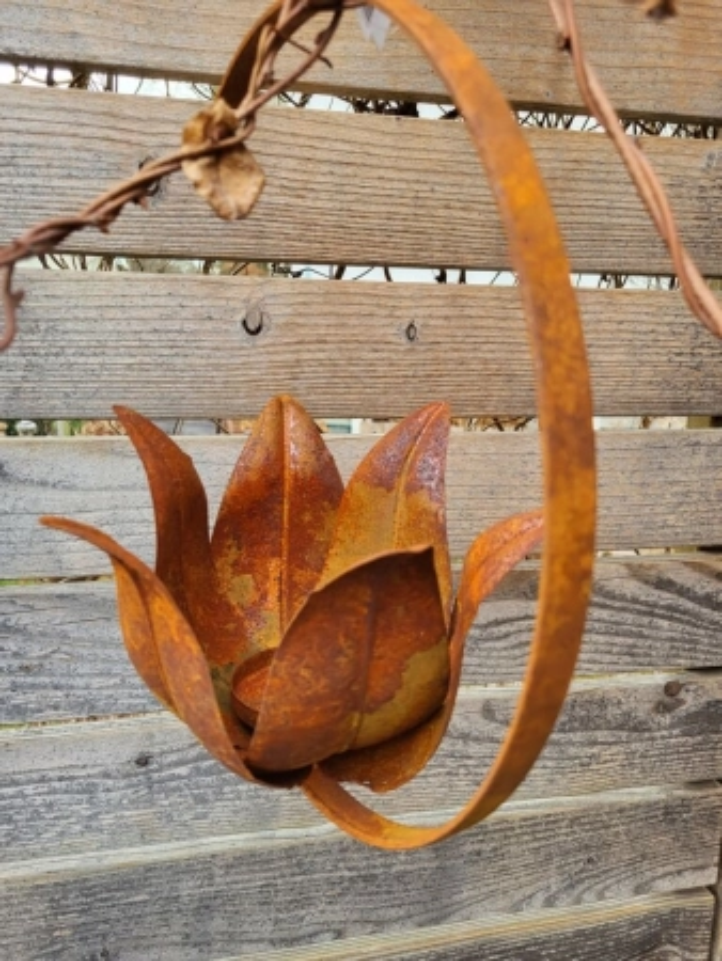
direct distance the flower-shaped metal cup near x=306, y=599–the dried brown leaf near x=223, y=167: 16.6 cm
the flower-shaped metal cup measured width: 17.1 cm
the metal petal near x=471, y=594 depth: 55.6 cm
